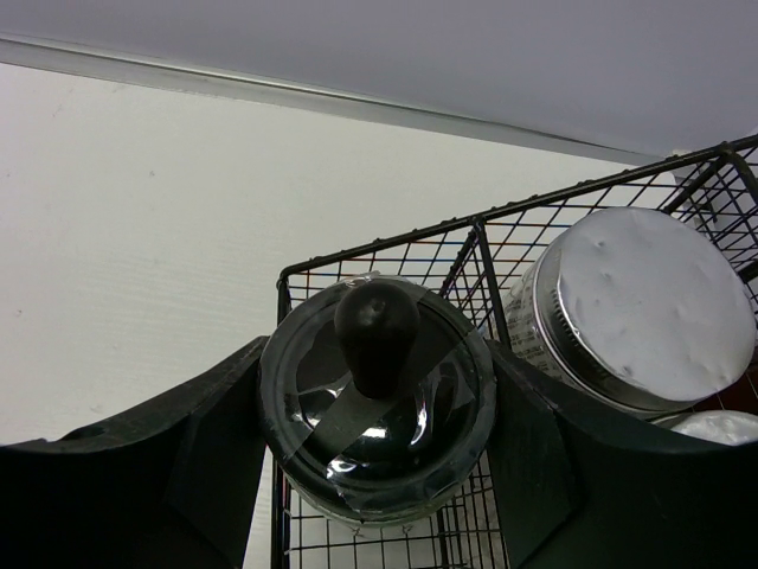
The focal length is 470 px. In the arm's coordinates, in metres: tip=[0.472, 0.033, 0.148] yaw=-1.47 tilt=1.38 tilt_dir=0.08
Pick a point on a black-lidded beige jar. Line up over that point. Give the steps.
Black-lidded beige jar: pixel (376, 397)
Going straight down, the gripper lands at: (344, 440)
Gap right in the image ≈ -0.002 m
Gap up in the image ≈ -0.024 m (measured in the arm's xy plane; from this camera angle, the point appears above the landing spot)
Image right, in the arm's axes = (cos(yaw), sin(yaw)) = (cos(-1.47), sin(-1.47)) = (0.101, -0.995)
Image up, in the arm's axes = (-sin(yaw), cos(yaw)) = (0.995, 0.101)
Move = gap right * image right + gap up * image up = -0.002 * (0.101, -0.995) + (-0.024) * (0.995, 0.101) = (-0.024, 0.000) m
Goal = tip + move = (0.472, 0.033) + (-0.024, 0.000) = (0.448, 0.033) m
Length of the move = sqrt((-0.024)^2 + 0.000^2) = 0.024 m
Already lined up (within 0.02 m)? 0.024 >= 0.02, so no
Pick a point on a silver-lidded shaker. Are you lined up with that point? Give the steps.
Silver-lidded shaker: pixel (640, 311)
Going straight down, the gripper lands at: (344, 440)
Gap right in the image ≈ 0.065 m
Gap up in the image ≈ -0.003 m
Image right, in the arm's axes = (cos(yaw), sin(yaw)) = (cos(-1.47), sin(-1.47)) = (0.101, -0.995)
Image up, in the arm's axes = (-sin(yaw), cos(yaw)) = (0.995, 0.101)
Move = gap right * image right + gap up * image up = 0.065 * (0.101, -0.995) + (-0.003) * (0.995, 0.101) = (0.004, -0.065) m
Goal = tip + move = (0.472, 0.033) + (0.004, -0.065) = (0.476, -0.032) m
Length of the move = sqrt(0.004^2 + (-0.065)^2) = 0.065 m
Lined up (within 0.02 m)? 0.065 >= 0.02, so no
